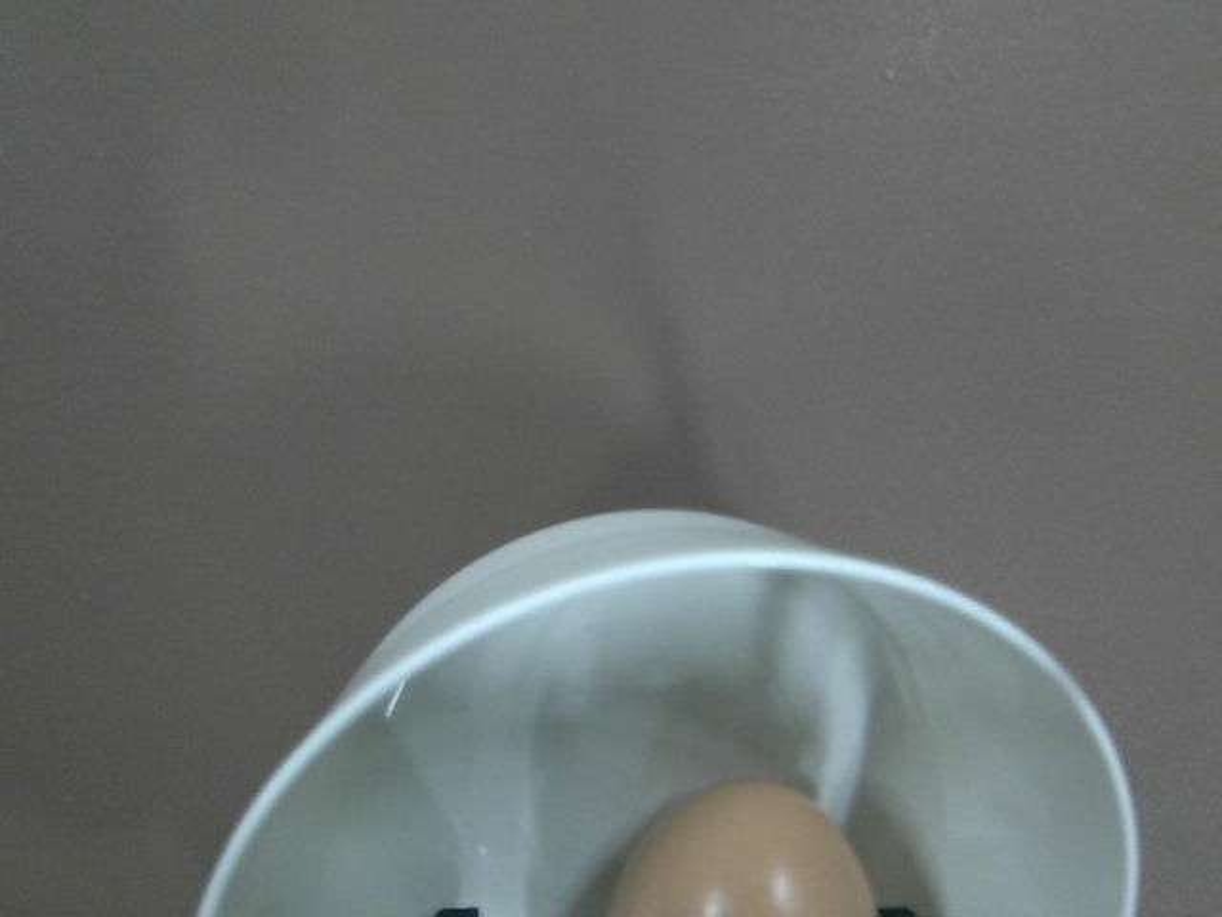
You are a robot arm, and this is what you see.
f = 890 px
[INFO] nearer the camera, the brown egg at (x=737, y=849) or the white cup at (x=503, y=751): The brown egg.
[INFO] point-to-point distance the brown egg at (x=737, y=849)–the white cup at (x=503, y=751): 2.0 in.
